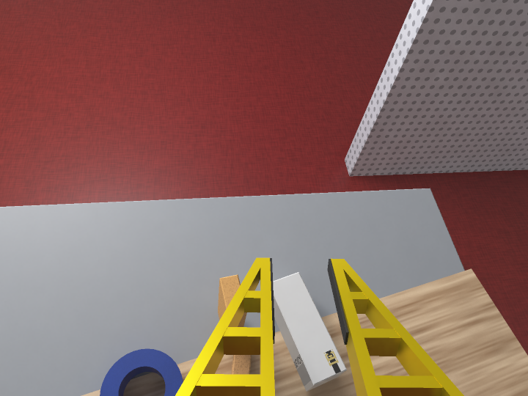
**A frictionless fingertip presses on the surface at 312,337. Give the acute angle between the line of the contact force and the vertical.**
0 degrees

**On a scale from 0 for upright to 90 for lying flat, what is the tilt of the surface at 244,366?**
90 degrees

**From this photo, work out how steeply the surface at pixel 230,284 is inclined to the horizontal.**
0 degrees

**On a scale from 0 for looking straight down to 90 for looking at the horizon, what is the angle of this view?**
34 degrees

